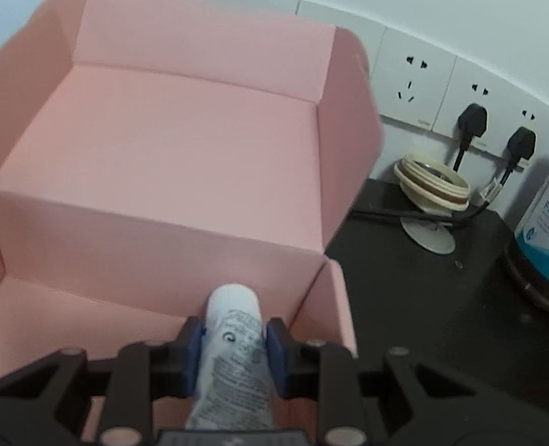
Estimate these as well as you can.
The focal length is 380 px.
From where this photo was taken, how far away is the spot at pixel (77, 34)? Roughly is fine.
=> 20 cm
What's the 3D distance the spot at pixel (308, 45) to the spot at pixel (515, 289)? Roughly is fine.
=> 28 cm
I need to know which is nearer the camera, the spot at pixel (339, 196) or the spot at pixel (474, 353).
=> the spot at pixel (339, 196)
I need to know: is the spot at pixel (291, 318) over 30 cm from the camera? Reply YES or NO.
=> NO
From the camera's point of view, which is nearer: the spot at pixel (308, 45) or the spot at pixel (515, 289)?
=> the spot at pixel (308, 45)
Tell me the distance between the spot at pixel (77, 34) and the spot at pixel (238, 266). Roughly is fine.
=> 18 cm
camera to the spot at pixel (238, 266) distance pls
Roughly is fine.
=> 17 cm
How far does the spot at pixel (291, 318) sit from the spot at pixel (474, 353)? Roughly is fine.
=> 14 cm
